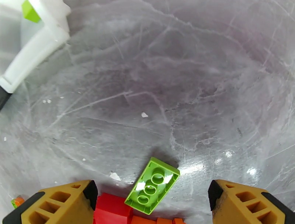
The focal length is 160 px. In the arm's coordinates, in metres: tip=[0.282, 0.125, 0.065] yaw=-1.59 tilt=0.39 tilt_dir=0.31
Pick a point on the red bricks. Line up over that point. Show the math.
Red bricks: pixel (110, 210)
Where the gripper would land: (160, 160)
Gap right in the picture ~ -0.050 m
Gap up in the picture ~ -0.057 m
Picture right, in the arm's axes = (cos(yaw), sin(yaw)) = (cos(-1.59), sin(-1.59)) = (-0.019, -1.000)
Picture up, in the arm's axes = (-sin(yaw), cos(yaw)) = (1.000, -0.019)
Move = gap right * picture right + gap up * picture up = -0.050 * (-0.019, -1.000) + (-0.057) * (1.000, -0.019) = (-0.056, 0.051) m
Target = tip + move = (0.282, 0.125) + (-0.056, 0.051) = (0.226, 0.176) m
Distance to move = sqrt((-0.056)**2 + 0.051**2) = 0.076 m
Lined up before the move (within 0.02 m)? 0.076 >= 0.02, so no
